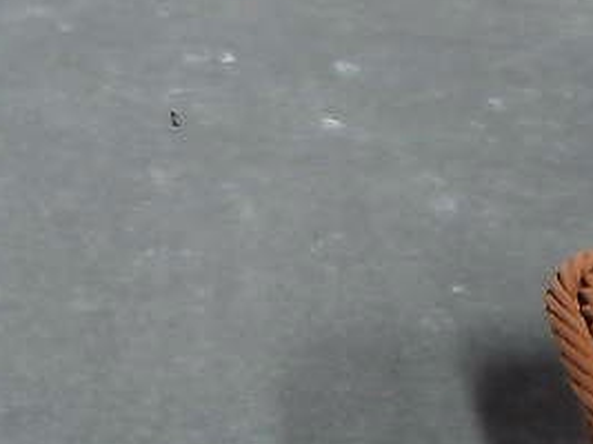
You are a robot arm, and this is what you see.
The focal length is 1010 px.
For the spot at pixel x=480, y=356 versus the spot at pixel x=21, y=402, the deeper object is the spot at pixel x=480, y=356.
The photo places the spot at pixel x=325, y=289 at a depth of 38 centimeters.
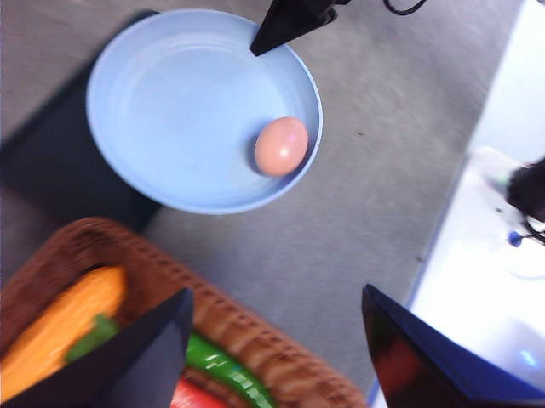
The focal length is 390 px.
For the spot at pixel x=351, y=172 versus the spot at pixel x=273, y=82, the deeper object is the spot at pixel x=351, y=172.
The photo places the spot at pixel x=164, y=174 at a depth of 35 centimeters.
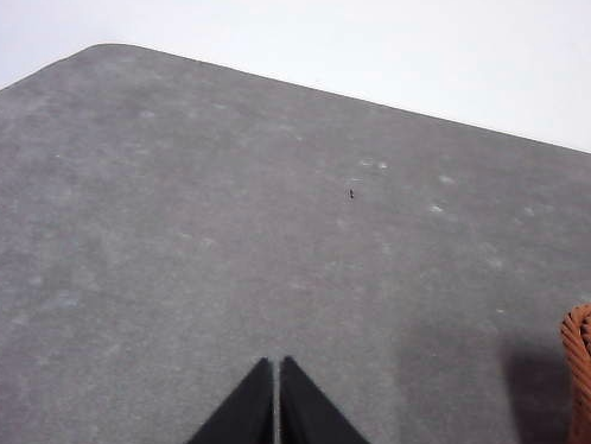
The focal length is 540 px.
For the spot at pixel x=319, y=224 versus the spot at pixel x=198, y=347, the deeper object is the spot at pixel x=319, y=224.
The photo places the spot at pixel x=305, y=205 at a depth of 45 centimeters.
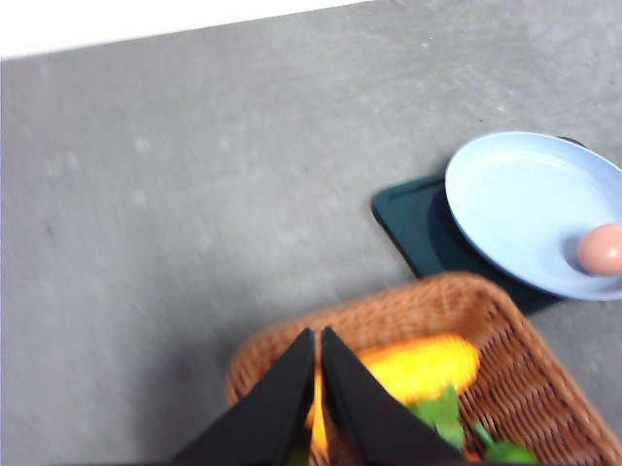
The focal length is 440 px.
For the spot at pixel x=346, y=422 versus the spot at pixel x=559, y=113, the deeper object is the spot at pixel x=559, y=113.
The photo places the spot at pixel x=348, y=98 at a depth of 54 centimeters.
